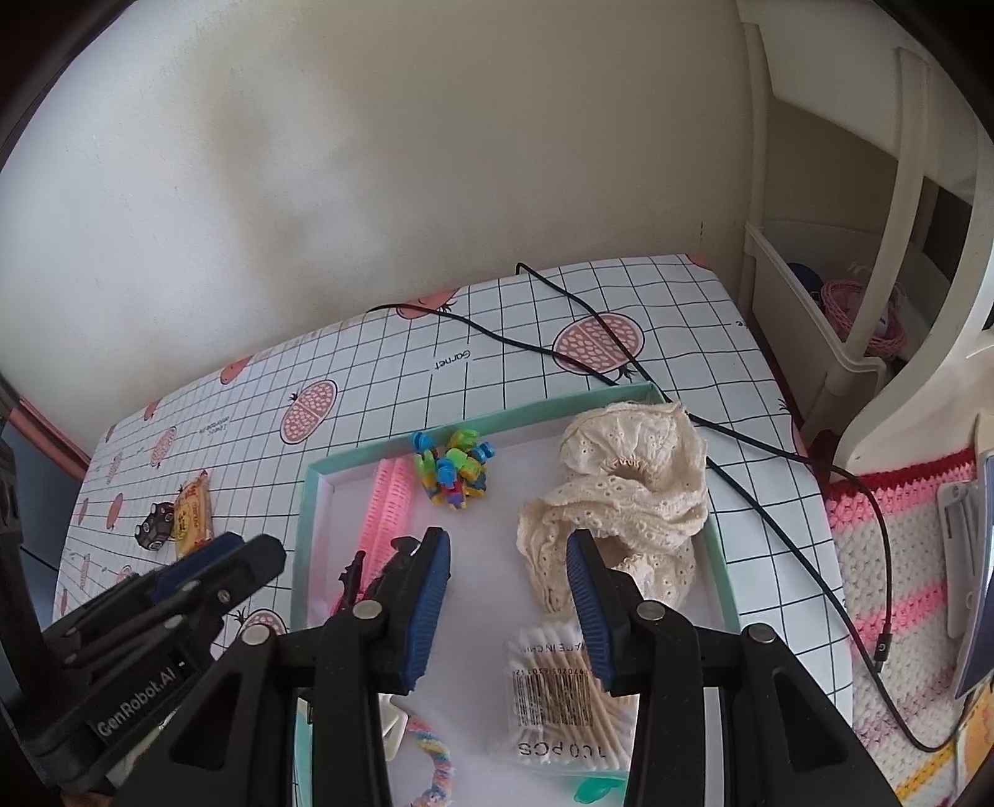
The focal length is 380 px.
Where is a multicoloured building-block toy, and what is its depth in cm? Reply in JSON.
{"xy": [450, 475], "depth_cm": 20.1}
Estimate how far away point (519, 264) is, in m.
0.37
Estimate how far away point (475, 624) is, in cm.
18.7
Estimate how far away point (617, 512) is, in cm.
15.4
